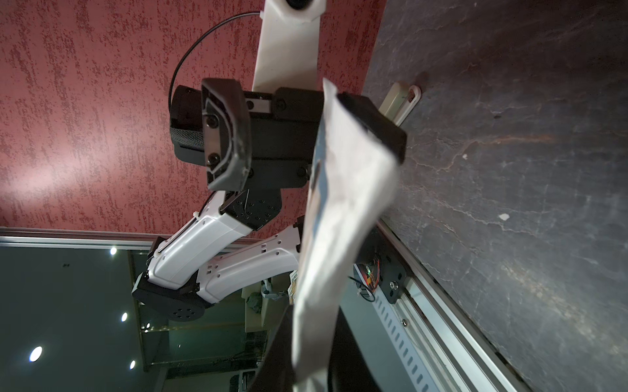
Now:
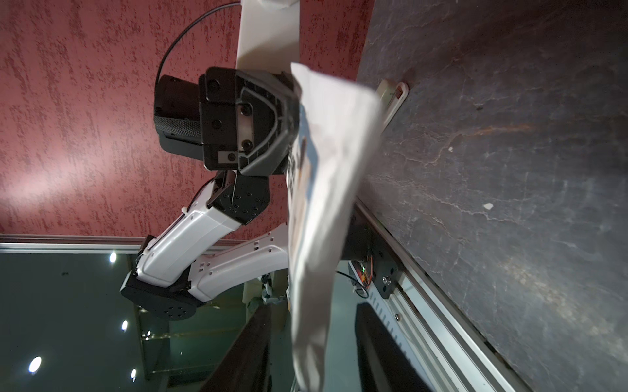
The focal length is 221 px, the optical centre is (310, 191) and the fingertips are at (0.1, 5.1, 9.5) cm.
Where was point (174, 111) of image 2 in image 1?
[189, 123]
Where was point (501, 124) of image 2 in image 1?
[520, 134]
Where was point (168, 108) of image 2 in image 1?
[184, 119]
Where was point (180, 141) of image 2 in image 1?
[194, 151]
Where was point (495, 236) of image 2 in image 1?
[511, 247]
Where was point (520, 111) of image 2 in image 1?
[541, 121]
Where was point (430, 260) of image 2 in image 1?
[440, 268]
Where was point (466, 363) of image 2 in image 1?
[475, 372]
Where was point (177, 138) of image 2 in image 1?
[191, 147]
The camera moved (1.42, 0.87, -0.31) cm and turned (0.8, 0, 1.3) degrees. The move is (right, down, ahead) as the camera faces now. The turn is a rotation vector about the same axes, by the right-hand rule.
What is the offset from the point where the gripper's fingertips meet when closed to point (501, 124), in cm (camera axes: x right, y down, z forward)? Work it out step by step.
Same point in image 1: (520, 134)
Lens distortion: small
With the camera's turn undone = (520, 134) rotated by (-0.8, 0, -1.3) degrees = (518, 133)
Parallax in x = 518 - 501 = 17 px
Pixels from centre = 518 - 310 = 208 px
Depth = (focal length * move right - pixels from centre * move ahead) / parallax = (221 * 1.42 - 208 * (-0.31)) / 17 = (313.82 - (-64.48)) / 17 = 378.3 / 17 = 22.3 cm
Right of the camera ~ 19.5 cm
Down from the camera ~ -6.3 cm
From the fingertips = (right, down, depth) - fingertips = (19.5, -6.3, 22.3) - (0.1, 5.1, 9.5) = (19.4, -11.4, 12.8) cm
Between the fingers? no
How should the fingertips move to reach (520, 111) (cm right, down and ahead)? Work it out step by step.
Same point in image 1: (541, 121)
Lens distortion: small
With the camera's turn undone = (541, 121) rotated by (-0.8, 0, -1.3) degrees = (538, 119)
Parallax in x = 538 - 520 = 18 px
Pixels from centre = 538 - 310 = 228 px
Depth = (focal length * move right - pixels from centre * move ahead) / parallax = (221 * 1.42 - 228 * (-0.31)) / 18 = (313.82 - (-70.68)) / 18 = 384.5 / 18 = 21.4 cm
Right of the camera ~ 20.5 cm
Down from the camera ~ -7.3 cm
From the fingertips = (right, down, depth) - fingertips = (20.5, -7.3, 21.4) - (0.1, 5.1, 9.5) = (20.4, -12.4, 11.9) cm
Between the fingers? no
